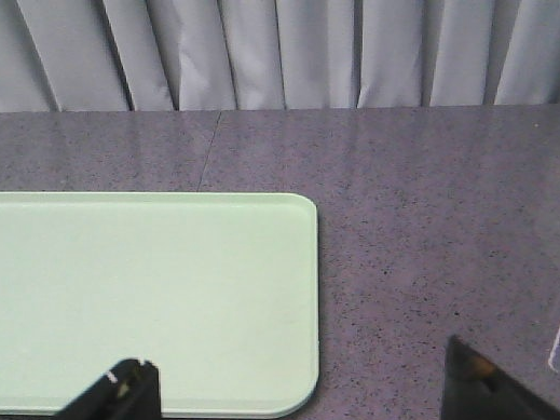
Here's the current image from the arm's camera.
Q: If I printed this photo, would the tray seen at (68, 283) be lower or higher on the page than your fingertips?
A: higher
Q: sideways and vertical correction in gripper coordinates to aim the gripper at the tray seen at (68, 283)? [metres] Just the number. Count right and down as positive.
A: -0.191, 0.118
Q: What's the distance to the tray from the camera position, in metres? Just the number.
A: 0.454
